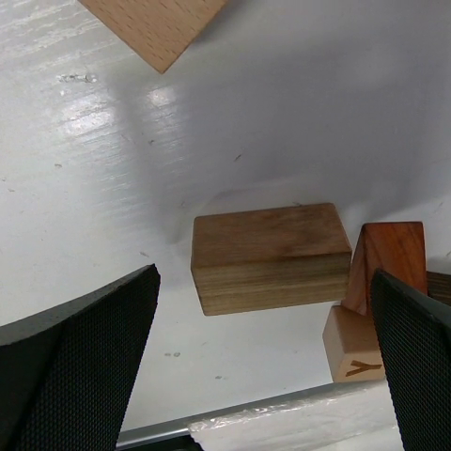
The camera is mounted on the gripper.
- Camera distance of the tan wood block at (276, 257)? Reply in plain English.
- The camera is 0.134 m from the tan wood block at (276, 257).
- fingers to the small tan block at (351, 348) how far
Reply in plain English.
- Estimated at 0.071 m.
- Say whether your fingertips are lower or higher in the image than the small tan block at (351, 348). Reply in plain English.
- In the image, the fingertips appear higher than the small tan block at (351, 348).
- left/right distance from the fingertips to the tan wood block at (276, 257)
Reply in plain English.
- Something like 0.006 m right.
